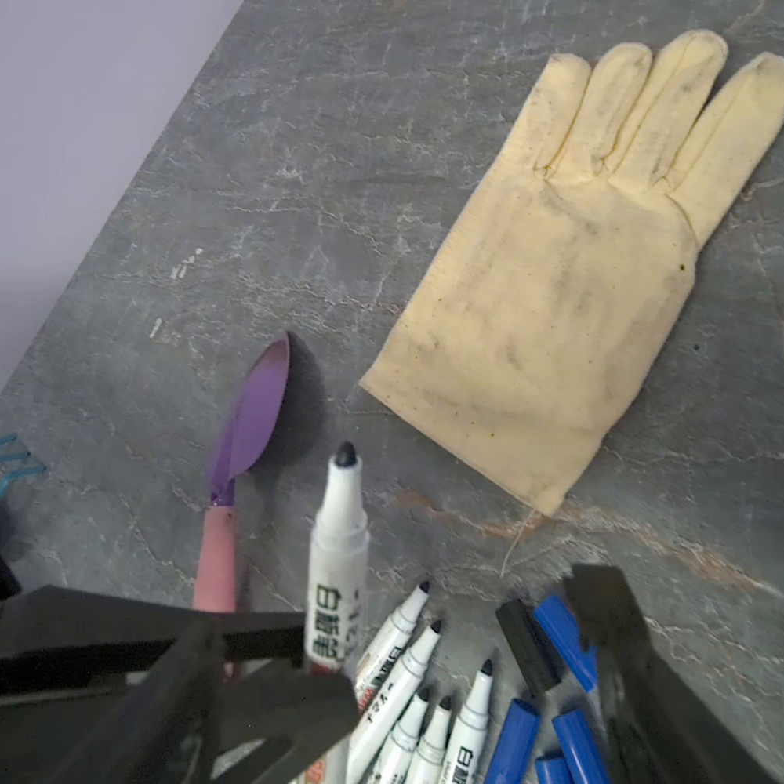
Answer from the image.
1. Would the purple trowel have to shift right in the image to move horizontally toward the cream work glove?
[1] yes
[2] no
1
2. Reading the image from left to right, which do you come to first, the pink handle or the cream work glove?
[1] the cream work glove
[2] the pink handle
2
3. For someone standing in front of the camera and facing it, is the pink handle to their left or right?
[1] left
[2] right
2
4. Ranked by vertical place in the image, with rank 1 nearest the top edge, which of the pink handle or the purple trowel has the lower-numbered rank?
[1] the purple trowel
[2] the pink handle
1
